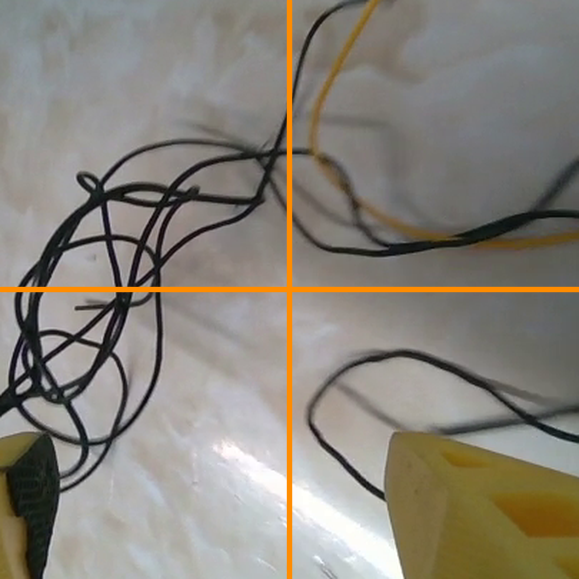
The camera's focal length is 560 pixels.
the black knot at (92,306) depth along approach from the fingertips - 12.0cm.
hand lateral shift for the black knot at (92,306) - Left 4.9cm.
